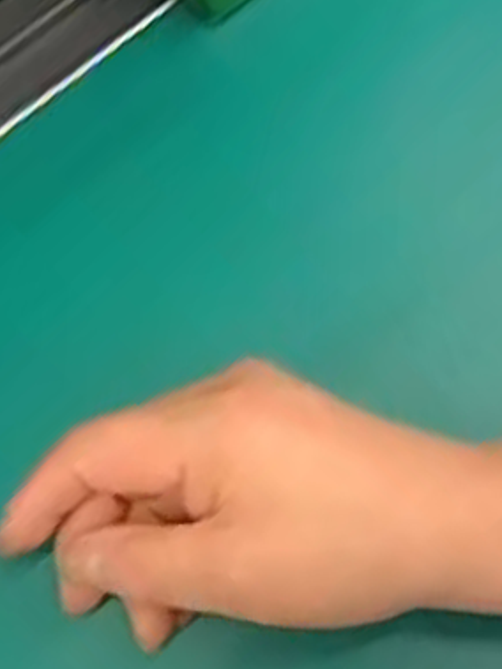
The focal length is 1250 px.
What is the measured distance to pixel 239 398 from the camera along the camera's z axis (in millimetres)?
326

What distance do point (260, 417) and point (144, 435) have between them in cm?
3.1

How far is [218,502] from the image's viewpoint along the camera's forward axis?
1.050ft

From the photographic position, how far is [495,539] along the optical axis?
1.042 feet

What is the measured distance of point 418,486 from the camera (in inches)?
12.58

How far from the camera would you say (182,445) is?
0.321 metres

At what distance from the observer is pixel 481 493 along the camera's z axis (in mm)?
318

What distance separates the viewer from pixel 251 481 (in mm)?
316

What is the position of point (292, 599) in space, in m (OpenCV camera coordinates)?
(0.011, 0.068, 0.320)

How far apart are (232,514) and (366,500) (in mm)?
34

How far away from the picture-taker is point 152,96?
53.4 centimetres

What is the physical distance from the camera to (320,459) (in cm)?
31.8

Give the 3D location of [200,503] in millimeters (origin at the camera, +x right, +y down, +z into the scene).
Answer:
(-13, 44, 323)

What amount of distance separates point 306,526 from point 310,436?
2.3 cm

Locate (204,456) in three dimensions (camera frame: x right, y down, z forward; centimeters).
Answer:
(-1.2, 3.1, 31.9)

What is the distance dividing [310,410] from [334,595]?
0.159 feet
